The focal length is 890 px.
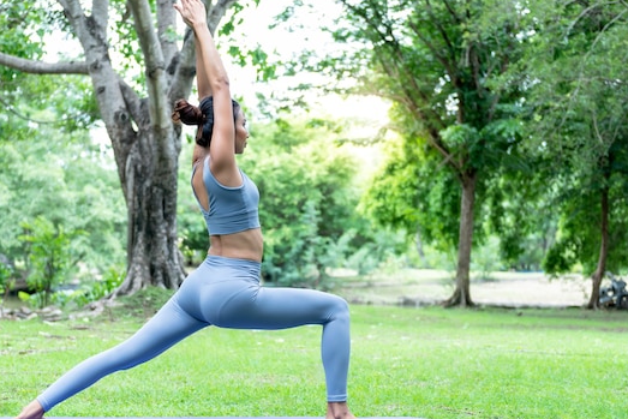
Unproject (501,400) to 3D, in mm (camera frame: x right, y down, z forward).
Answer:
(1501, 1530, 7082)

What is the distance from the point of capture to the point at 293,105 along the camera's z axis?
79.9 feet

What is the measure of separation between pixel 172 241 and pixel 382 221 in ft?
47.7

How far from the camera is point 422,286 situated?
44440mm

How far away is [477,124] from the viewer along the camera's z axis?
23.3 m

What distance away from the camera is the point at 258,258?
17.2 feet

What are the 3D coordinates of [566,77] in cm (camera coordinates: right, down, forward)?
(466, -244, 1629)

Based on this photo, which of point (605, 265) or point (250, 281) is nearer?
point (250, 281)

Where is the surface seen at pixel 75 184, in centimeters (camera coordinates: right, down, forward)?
(-1111, -117, 4135)

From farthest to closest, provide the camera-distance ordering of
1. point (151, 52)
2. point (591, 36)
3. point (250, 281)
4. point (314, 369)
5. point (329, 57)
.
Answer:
1. point (329, 57)
2. point (591, 36)
3. point (151, 52)
4. point (314, 369)
5. point (250, 281)

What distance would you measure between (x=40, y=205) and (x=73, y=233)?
21300 mm

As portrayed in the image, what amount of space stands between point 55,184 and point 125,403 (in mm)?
34402

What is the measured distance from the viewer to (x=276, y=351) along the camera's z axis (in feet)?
36.8

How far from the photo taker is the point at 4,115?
40503 millimetres

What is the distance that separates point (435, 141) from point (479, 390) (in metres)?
17.9

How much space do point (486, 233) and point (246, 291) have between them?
24174mm

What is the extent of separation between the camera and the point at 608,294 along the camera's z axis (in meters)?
26.7

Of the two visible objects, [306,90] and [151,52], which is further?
[306,90]

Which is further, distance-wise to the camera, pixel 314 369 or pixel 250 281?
pixel 314 369

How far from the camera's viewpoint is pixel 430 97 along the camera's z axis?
80.0ft

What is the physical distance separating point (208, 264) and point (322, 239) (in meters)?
40.5

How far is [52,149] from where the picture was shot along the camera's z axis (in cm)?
4098

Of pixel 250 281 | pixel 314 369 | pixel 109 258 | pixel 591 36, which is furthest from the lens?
pixel 109 258
